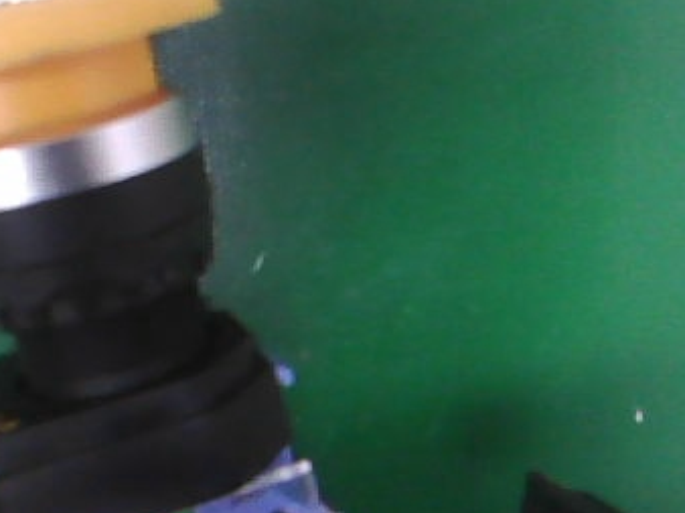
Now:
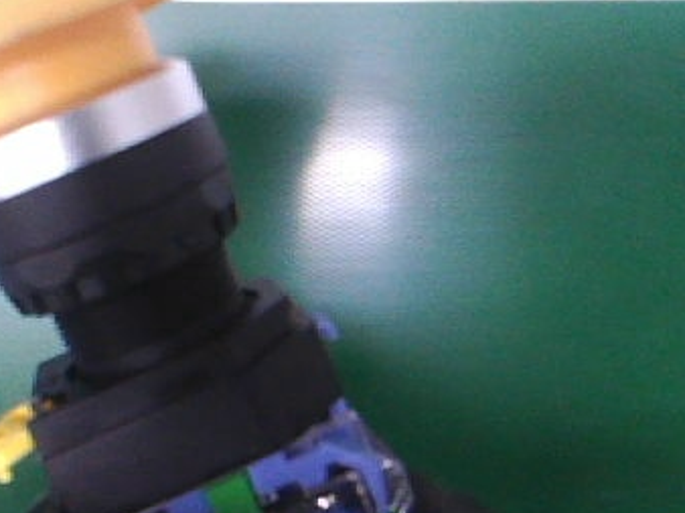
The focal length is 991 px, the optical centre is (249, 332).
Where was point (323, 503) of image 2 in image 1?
moved
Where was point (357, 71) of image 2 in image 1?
out of view
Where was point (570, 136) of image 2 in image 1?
out of view
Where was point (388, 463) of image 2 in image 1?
moved
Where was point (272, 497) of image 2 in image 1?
moved
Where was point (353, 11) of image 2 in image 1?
out of view
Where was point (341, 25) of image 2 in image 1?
out of view
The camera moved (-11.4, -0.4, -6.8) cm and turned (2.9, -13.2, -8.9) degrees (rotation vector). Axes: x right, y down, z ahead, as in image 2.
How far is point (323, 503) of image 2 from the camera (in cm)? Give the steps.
Same point in image 1: it moved, so can't triangulate
Depth ~ 11.7 cm
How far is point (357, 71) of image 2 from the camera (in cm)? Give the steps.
Same point in image 1: out of view, so can't triangulate
Depth ~ 19.5 cm
